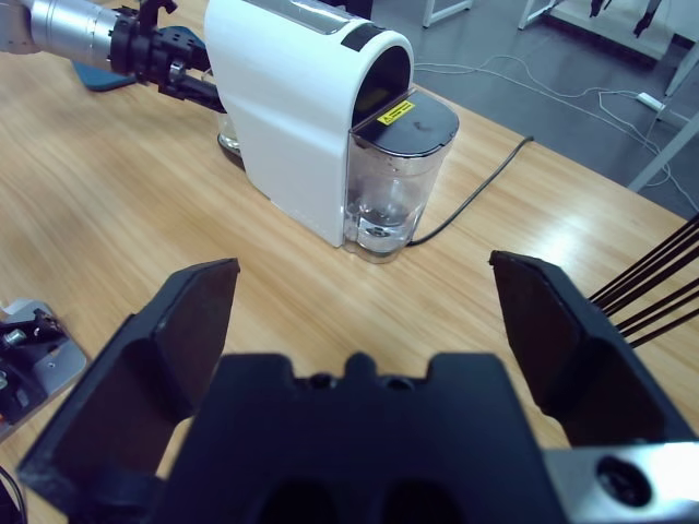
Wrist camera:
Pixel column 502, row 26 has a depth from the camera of 282 cm.
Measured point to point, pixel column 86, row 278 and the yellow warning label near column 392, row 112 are 38 cm apart.
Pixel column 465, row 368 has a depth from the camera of 5 cm.
